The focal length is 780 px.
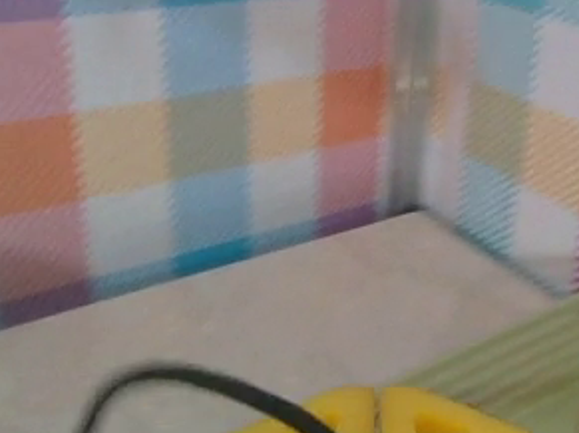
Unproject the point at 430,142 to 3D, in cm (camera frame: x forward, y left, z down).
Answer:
(89.9, -16.5, -8.7)

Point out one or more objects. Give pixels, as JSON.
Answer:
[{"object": "black cable", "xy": [164, 374]}]

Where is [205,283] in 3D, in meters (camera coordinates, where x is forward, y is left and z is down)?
(0.765, 0.078, 0.062)

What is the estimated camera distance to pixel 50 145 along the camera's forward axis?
0.718 metres

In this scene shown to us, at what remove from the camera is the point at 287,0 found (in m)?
0.772

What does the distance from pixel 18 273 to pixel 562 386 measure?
19.36 inches

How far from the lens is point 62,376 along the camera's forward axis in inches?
25.42

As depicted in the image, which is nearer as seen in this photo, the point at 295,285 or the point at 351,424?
the point at 351,424

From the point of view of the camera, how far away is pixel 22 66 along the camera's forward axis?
2.215 feet

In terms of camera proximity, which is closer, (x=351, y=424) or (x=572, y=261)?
(x=351, y=424)

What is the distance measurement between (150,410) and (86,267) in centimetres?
22.3

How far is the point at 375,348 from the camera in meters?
0.674

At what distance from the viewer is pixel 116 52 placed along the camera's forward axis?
27.96 inches

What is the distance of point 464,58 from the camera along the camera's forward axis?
816 mm

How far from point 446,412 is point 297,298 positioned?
2.158 feet

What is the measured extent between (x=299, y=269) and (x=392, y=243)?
0.112 m

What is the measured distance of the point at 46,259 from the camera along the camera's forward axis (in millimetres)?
764

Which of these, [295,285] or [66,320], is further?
[295,285]
